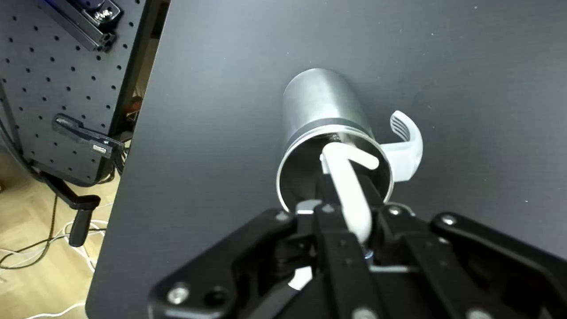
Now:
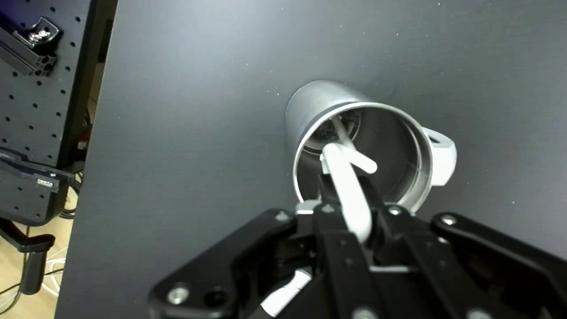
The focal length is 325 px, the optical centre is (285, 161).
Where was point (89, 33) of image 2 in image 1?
[146, 14]
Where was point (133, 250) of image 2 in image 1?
[170, 216]
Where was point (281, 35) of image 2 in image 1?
[323, 28]
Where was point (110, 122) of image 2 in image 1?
[159, 98]
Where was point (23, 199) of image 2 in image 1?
[76, 161]
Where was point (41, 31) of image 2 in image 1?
[105, 10]
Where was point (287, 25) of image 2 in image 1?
[329, 19]
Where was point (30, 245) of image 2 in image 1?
[80, 203]
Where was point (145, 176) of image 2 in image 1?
[186, 149]
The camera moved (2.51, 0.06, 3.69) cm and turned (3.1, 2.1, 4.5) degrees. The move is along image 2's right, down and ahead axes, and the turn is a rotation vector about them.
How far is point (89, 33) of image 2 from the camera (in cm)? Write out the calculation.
In image 1: (146, 14)
Lens distortion: small
Corrected for the turn = (146, 14) rotated by (-3.1, -2.1, -4.5) degrees = (124, 44)
Shift in x = 124 - 89 = 35 px
Pixels from centre = 124 - 285 = -161 px
Depth = (focal length * move right - pixels from centre * move ahead) / shift = (325 * 2.51 - (-161) * 3.69) / 35 = (815.75 - (-594.09)) / 35 = 1409.84 / 35 = 40.3 cm
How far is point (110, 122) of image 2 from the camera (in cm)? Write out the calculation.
In image 1: (159, 98)
Lens distortion: small
Corrected for the turn = (159, 98) rotated by (-3.1, -2.1, -4.5) degrees = (142, 126)
Shift in x = 142 - 110 = 32 px
Pixels from centre = 142 - 285 = -143 px
Depth = (focal length * move right - pixels from centre * move ahead) / shift = (325 * 2.51 - (-143) * 3.69) / 32 = (815.75 - (-527.67)) / 32 = 1343.42 / 32 = 42.0 cm
